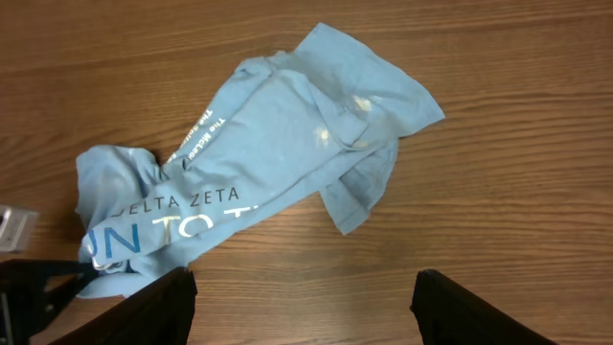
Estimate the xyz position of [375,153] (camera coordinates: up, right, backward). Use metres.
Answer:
(0.021, 0.088, -0.378)

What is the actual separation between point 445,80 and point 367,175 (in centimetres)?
14.8

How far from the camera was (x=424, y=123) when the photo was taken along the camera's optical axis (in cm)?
37.0

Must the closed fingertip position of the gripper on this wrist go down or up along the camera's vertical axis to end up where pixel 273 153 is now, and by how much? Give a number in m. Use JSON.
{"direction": "up", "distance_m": 0.055}

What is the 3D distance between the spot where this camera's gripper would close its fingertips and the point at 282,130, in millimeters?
274

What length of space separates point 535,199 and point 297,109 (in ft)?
0.975

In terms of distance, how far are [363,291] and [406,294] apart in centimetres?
5.2

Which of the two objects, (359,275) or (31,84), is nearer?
(359,275)

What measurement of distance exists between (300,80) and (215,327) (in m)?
0.327

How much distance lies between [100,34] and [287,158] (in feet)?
1.025

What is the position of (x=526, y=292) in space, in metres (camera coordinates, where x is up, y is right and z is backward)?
(-0.143, 0.261, -0.361)

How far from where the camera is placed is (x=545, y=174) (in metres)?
0.359

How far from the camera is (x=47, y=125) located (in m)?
0.423

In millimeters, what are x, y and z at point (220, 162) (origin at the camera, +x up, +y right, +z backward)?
(11, -100, -376)

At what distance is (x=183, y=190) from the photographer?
1.191 feet

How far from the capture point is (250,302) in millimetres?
395

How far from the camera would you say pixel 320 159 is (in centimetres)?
36.3

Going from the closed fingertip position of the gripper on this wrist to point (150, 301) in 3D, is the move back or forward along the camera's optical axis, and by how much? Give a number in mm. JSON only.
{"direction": "back", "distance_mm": 24}

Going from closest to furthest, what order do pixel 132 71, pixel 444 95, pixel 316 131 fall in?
1. pixel 316 131
2. pixel 444 95
3. pixel 132 71

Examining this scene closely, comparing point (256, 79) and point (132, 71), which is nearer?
point (256, 79)

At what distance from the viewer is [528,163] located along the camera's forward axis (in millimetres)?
361

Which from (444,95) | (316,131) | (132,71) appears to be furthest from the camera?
(132,71)

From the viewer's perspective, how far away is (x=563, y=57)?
357 millimetres

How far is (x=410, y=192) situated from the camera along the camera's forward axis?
1.229ft

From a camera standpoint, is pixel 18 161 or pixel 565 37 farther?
pixel 18 161

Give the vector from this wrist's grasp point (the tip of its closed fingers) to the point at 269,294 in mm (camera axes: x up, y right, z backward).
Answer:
(-121, -43, -297)

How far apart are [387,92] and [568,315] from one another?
0.334 m
